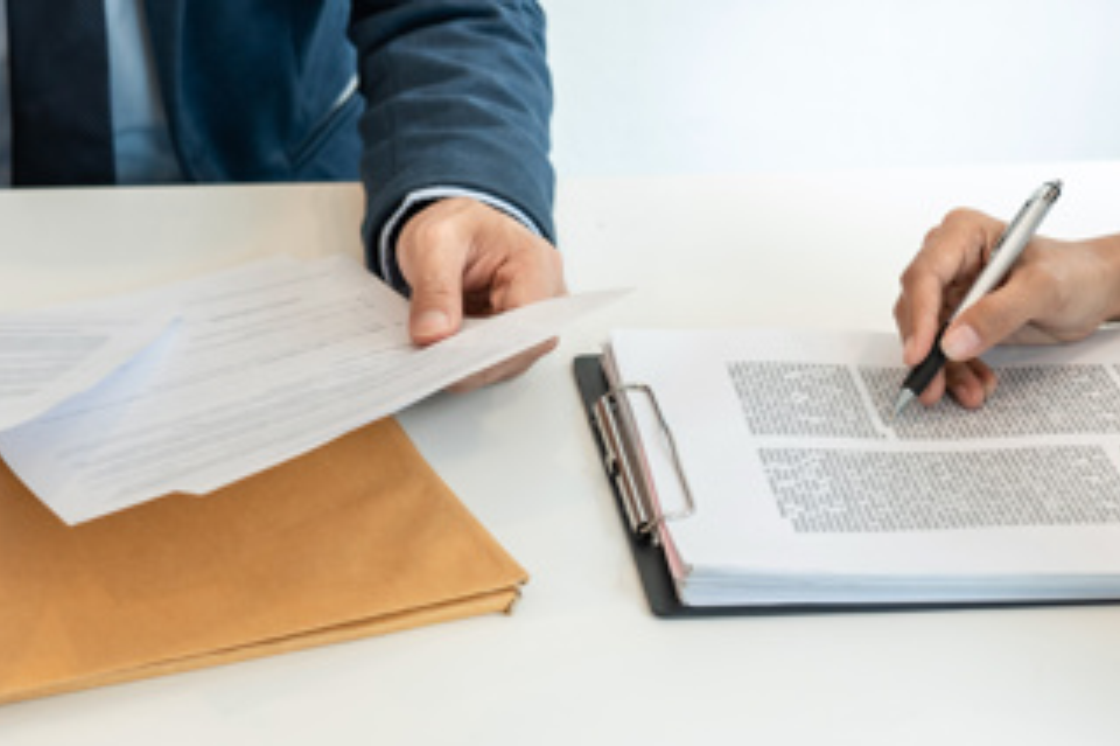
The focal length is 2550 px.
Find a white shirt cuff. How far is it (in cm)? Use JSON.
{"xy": [421, 201], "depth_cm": 124.6}
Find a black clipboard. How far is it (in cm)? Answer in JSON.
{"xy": [659, 558], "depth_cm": 109.6}
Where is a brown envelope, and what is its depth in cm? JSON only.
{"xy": [176, 562], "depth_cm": 106.7}
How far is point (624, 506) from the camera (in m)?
1.13
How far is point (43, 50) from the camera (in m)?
1.38
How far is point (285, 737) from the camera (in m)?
1.00
